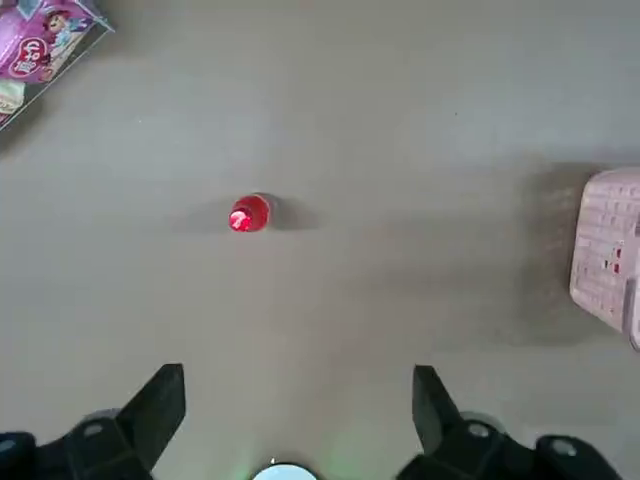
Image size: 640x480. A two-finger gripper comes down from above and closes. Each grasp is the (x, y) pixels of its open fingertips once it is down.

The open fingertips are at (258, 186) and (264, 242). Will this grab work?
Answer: No

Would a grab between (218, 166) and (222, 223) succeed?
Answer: No

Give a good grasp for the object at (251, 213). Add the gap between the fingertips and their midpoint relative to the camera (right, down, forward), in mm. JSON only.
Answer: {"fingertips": [[236, 195], [262, 236]], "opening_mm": 61, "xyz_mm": [-92, -37, 495]}

